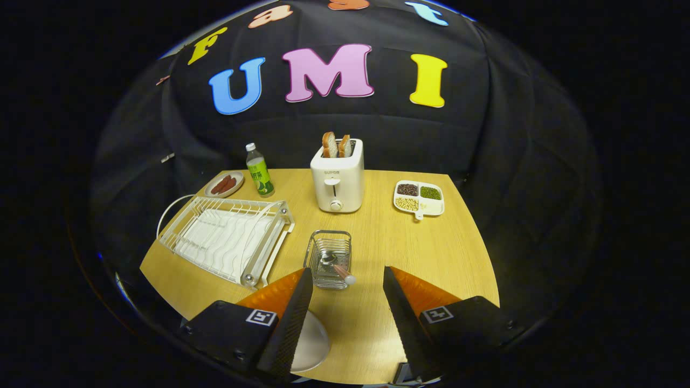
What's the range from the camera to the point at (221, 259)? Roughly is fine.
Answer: I'd estimate 32 centimetres.
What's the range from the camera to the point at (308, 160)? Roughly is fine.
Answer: I'd estimate 77 centimetres.
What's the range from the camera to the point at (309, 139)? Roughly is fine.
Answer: I'd estimate 70 centimetres.
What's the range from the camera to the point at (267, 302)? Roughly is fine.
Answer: I'd estimate 8 centimetres.
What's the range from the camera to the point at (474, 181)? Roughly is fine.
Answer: I'd estimate 76 centimetres.
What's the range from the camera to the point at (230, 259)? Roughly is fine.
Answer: I'd estimate 33 centimetres.
